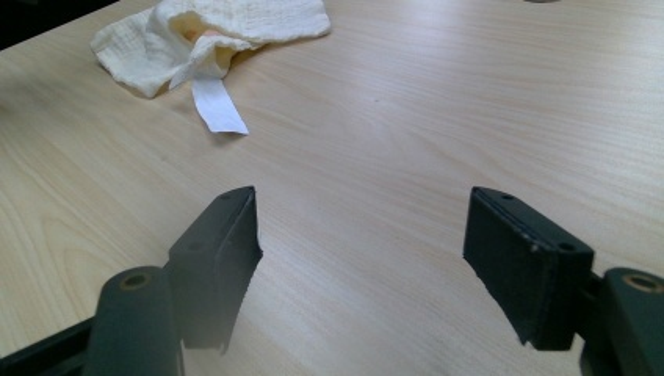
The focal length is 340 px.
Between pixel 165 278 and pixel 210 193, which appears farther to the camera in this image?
pixel 210 193

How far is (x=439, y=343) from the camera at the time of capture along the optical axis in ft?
0.455

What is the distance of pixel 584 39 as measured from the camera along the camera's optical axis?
274mm

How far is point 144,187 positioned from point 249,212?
0.169 metres

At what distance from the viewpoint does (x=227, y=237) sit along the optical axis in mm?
76

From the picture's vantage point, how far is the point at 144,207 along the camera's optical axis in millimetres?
214

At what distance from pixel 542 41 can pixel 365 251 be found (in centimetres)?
24.7

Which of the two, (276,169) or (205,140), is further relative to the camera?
(205,140)

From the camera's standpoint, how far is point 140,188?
0.743ft

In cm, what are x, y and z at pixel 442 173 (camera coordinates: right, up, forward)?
(6.5, 0.8, 20.1)

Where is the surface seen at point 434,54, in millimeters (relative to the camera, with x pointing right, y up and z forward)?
(89, 115, 291)

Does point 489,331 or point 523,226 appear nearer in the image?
point 523,226

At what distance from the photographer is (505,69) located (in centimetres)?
26.2

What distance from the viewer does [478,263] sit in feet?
0.303

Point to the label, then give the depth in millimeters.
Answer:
[215, 107], 280 millimeters

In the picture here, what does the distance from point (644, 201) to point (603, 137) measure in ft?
0.162

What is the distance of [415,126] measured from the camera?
232 mm

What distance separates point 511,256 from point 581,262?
0.014m
